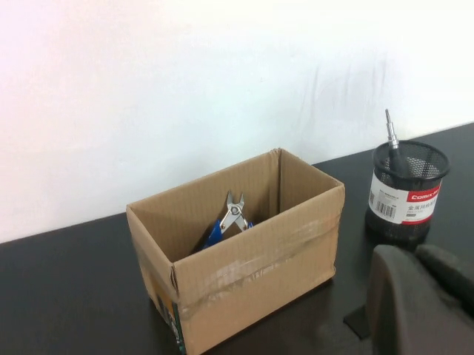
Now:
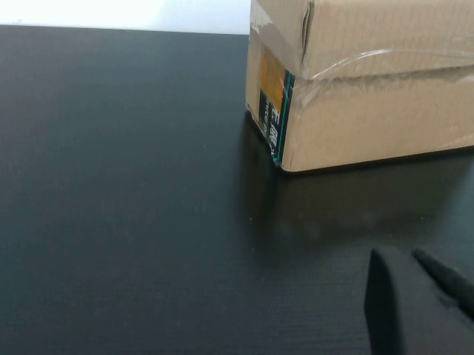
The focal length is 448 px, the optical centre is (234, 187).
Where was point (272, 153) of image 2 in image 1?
[178, 342]
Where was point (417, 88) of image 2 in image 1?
[267, 273]
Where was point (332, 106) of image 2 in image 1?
[210, 309]
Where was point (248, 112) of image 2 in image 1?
[152, 301]
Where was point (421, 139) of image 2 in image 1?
[285, 295]
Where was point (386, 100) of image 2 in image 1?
[248, 288]
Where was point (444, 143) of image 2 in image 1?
[302, 289]
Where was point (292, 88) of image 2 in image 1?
[177, 308]
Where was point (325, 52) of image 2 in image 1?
[193, 287]
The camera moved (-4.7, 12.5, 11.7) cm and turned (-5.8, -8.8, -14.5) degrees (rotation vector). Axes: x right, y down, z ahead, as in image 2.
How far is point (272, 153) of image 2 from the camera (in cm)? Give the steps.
In image 1: (178, 342)
Lens distortion: small
Corrected for the turn = (178, 342) rotated by (5.8, 8.8, 14.5) degrees = (217, 282)
Disparity in y = 282 - 153 = 129 px
Pixels from centre = 282 - 187 = 95 px
Depth = (focal length * move down - pixels from centre * move ahead) / disparity = (448 * 12.5 - 95 * 11.7) / 129 = (5600 - 1111.5) / 129 = 4488.5 / 129 = 34.8 cm
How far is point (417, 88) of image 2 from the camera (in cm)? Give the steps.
In image 1: (267, 273)
Lens distortion: small
Corrected for the turn = (267, 273) rotated by (5.8, 8.8, 14.5) degrees = (319, 243)
Disparity in y = 243 - 88 = 155 px
Pixels from centre = 243 - 187 = 56 px
Depth = (focal length * move down - pixels from centre * move ahead) / disparity = (448 * 12.5 - 56 * 11.7) / 155 = (5600 - 655.2) / 155 = 4944.8 / 155 = 31.9 cm
